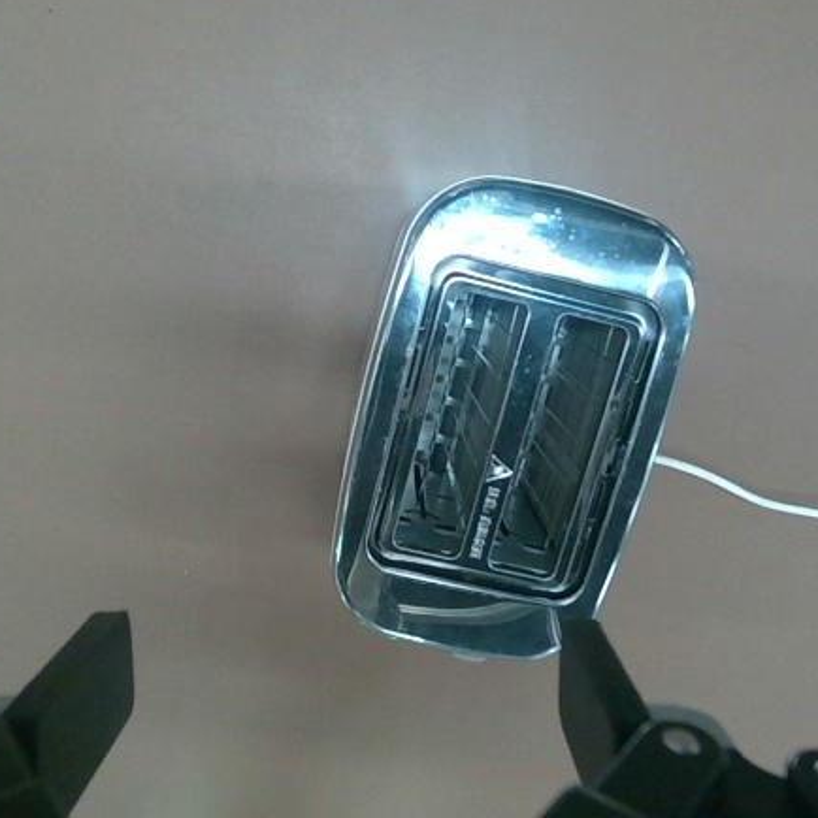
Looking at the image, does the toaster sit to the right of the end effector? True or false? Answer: True
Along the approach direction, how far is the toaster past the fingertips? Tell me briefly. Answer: Around 0.210m to go.
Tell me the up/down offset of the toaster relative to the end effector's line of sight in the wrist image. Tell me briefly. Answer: 0.003m up relative to the gripper axis.
